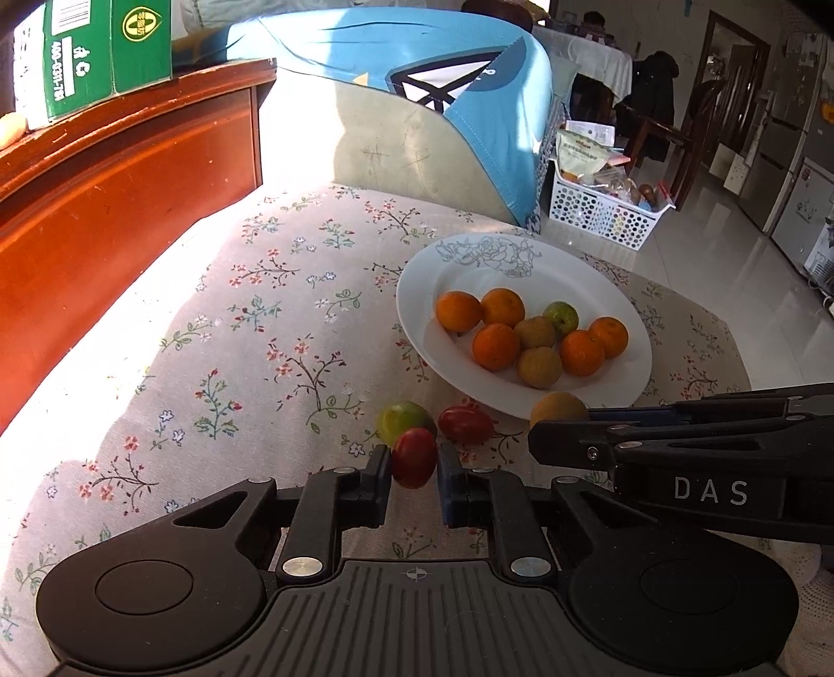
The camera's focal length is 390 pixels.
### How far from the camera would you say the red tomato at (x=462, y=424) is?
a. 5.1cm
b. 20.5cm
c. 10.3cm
b

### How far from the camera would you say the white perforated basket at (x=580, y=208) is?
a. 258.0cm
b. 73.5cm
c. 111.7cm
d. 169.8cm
c

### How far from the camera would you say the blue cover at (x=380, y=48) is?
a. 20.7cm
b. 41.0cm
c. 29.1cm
c

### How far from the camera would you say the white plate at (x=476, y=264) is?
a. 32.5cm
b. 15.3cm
a

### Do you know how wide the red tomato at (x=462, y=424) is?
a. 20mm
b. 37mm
a

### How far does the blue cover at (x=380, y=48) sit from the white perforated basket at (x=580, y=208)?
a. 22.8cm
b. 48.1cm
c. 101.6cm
c

